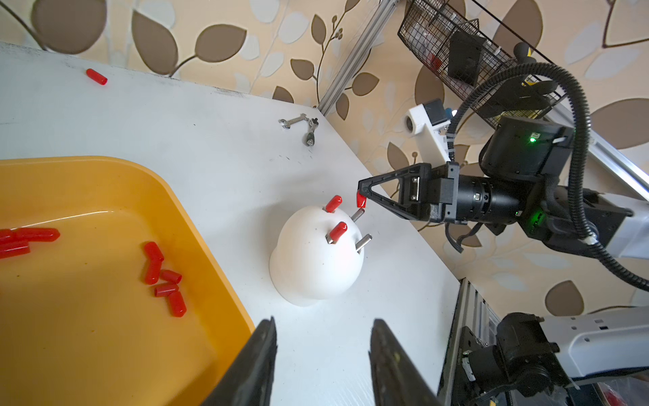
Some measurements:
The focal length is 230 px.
Operator: Could you tell me the side and height adjustment to line the gripper up with the yellow tray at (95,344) (cm)? No need to be exact.
Robot: 18 centimetres left, 9 centimetres down
Operator: What's the range from the camera to the red cap at (336,200) (cm)? No need to be exact.
Robot: Approx. 28 centimetres
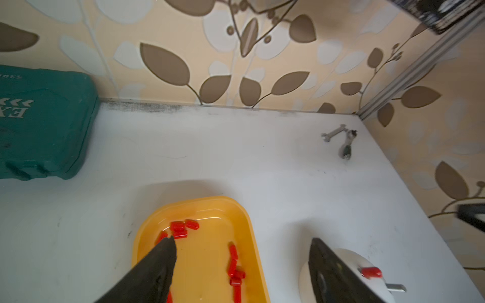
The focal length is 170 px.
Operator: Could you tell me the side and height adjustment to line the gripper up with the glossy yellow plastic tray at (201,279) (cm)? No need to be exact.
Robot: 6 centimetres left, 20 centimetres down
Operator: What's the range from the camera to the glossy yellow plastic tray (cm)? No need to be exact.
Robot: Approx. 27 centimetres
